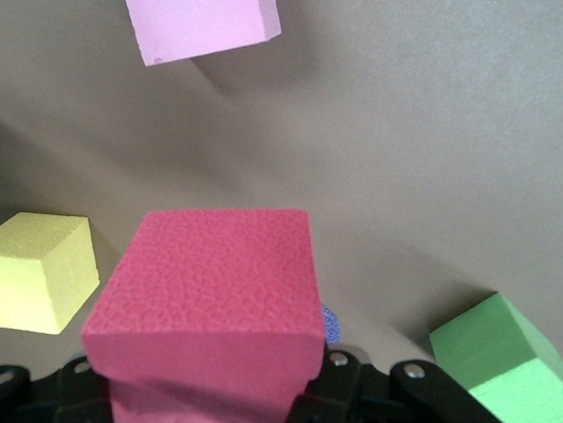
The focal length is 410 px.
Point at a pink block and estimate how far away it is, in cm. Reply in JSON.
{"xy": [205, 317], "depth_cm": 10.4}
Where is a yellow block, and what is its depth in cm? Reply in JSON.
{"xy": [32, 269], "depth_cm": 26.8}
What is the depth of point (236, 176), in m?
0.28
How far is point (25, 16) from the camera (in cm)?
26.4
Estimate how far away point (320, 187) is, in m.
0.28
